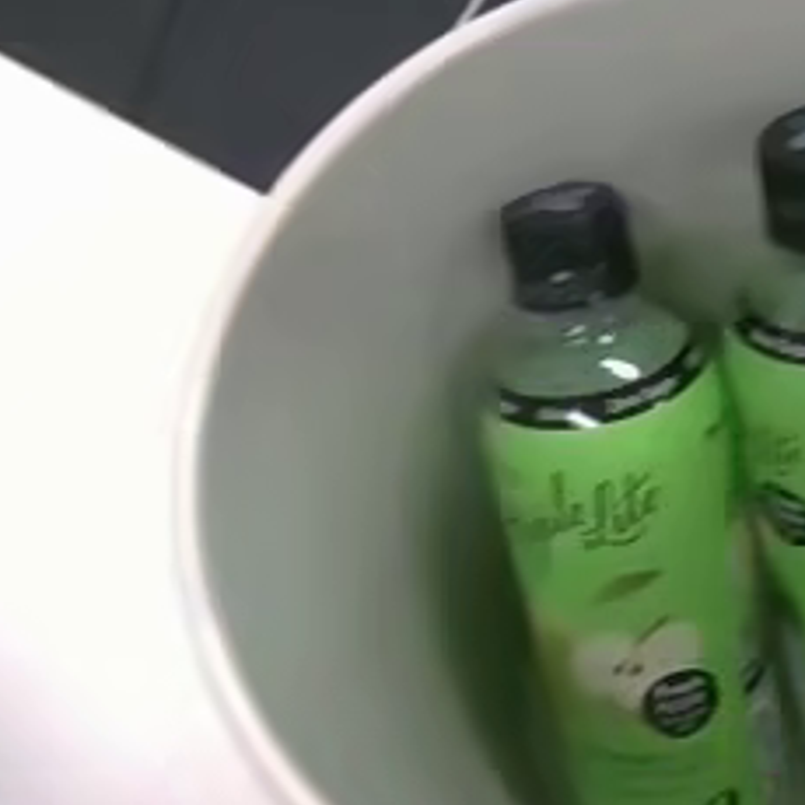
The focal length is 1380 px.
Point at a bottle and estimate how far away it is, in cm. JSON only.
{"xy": [628, 582], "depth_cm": 34.0}
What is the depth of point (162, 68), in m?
1.543
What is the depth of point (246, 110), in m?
1.497
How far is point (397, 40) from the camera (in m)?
1.501
